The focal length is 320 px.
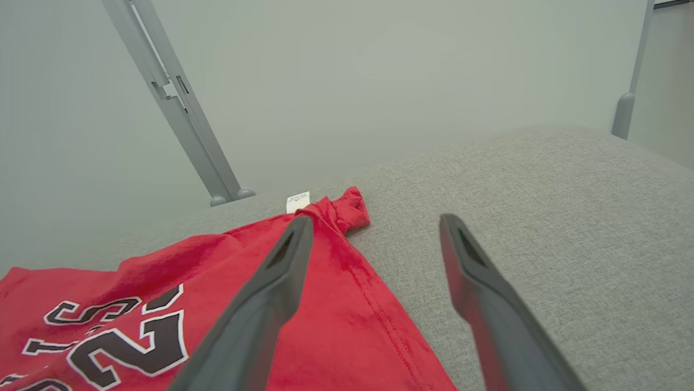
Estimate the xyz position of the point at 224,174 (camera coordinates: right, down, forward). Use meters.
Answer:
(-0.275, -0.045, 0.736)

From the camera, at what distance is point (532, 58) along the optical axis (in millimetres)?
657

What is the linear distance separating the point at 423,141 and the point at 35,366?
69.0cm

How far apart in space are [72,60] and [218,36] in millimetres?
271

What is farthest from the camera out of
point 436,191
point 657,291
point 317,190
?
point 317,190

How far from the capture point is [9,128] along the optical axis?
64.1cm

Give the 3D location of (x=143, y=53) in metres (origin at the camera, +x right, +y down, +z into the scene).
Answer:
(-0.372, -0.260, 0.598)

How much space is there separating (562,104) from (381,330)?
0.754 meters

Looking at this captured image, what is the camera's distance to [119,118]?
25.69 inches

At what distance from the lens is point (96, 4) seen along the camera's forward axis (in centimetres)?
55.2

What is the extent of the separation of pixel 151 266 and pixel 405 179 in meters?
0.271

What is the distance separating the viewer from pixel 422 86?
66.9cm

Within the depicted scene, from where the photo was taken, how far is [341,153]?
0.731m

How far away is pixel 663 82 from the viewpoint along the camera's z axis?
157.5 cm

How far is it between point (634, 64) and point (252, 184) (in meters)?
0.914

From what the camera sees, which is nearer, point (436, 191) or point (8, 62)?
point (436, 191)

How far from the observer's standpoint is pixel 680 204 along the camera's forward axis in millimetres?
249

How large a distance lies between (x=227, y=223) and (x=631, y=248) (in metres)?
0.385

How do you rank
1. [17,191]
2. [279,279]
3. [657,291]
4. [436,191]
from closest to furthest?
[279,279] → [657,291] → [436,191] → [17,191]

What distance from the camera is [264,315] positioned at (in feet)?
0.239

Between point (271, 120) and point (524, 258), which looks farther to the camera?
point (271, 120)

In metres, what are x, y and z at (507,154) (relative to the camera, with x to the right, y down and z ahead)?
(0.193, -0.049, 0.377)
